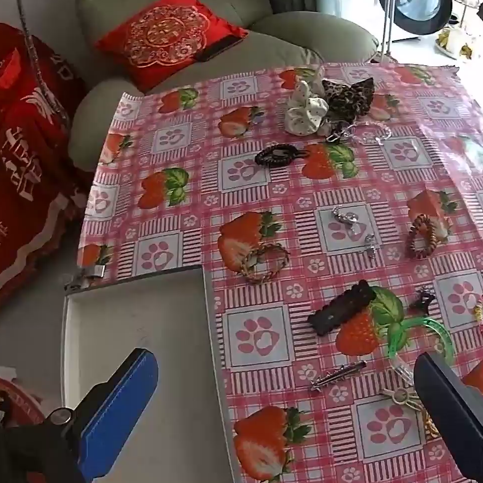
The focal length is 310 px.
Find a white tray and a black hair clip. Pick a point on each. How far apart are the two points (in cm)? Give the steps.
White tray: at (174, 474), depth ≈ 26.8 cm
Black hair clip: at (279, 155), depth ≈ 44.1 cm
Gap across the image ≈ 41.4 cm
Depth gap = 44.1 − 26.8 = 17.3 cm
Straight-line distance = √(gap across the image² + depth gap²) = √(41.4² + 17.3²) = 44.9 cm
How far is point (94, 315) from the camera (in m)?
0.357
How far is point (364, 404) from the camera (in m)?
0.297
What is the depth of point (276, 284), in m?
0.363
